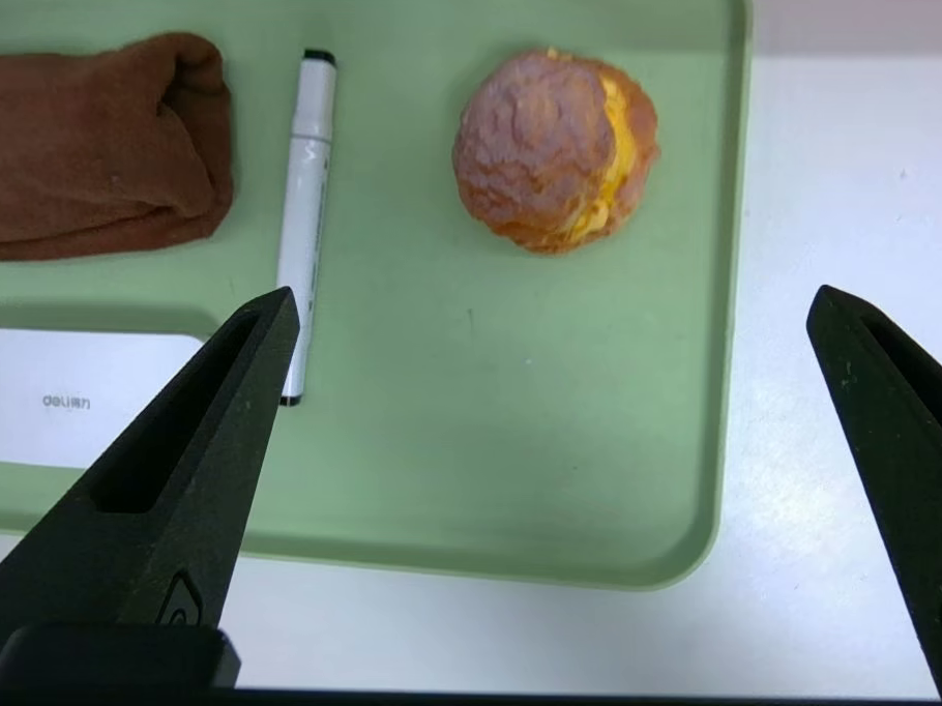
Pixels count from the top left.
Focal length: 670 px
**Question:** If you measured from the camera, would the flat white box or the golden-brown bun be closer?
**Answer:** golden-brown bun

**Question:** I'd like the distance from the camera to the white pen. Give it in inches.
**Answer:** 11.1

**Question:** Planning a pinch grasp on the golden-brown bun: how wide is it, in inches?
**Answer:** 2.8

**Question:** Ranking the folded brown towel and the green tray by distance from the camera, which comes out farther?
**Answer:** green tray

**Question:** Now find how far the folded brown towel at (53, 146) is from the green tray at (550, 459). Give it in inches.
**Answer:** 8.9

